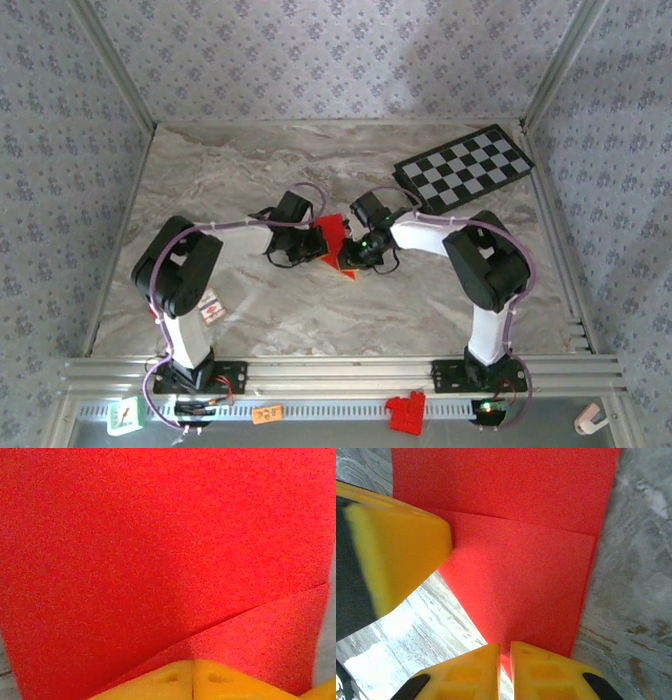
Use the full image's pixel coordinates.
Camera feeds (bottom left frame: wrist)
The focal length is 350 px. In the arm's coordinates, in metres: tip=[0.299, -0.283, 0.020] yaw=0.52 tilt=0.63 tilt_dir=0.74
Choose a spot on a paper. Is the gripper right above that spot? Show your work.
Paper: at (155, 488)
Going straight down, the gripper lands at: (185, 675)
Error right in the image ≈ -0.008 m
Error up in the image ≈ 0.052 m
Image right, in the arm's axes = (cos(yaw), sin(yaw)) = (cos(0.52), sin(0.52)) = (0.868, 0.497)
Image up, in the arm's axes = (-sin(yaw), cos(yaw)) = (-0.497, 0.868)
Move = error right × image right + error up × image up = -0.008 × (0.868, 0.497) + 0.052 × (-0.497, 0.868) = (-0.033, 0.041) m
Goal = tip + move = (0.299, -0.283) + (-0.033, 0.041) = (0.266, -0.242) m
Distance to move = √((-0.033)² + 0.041²) = 0.053 m
Lined up (within 0.02 m)? 0.053 ≥ 0.02, so no
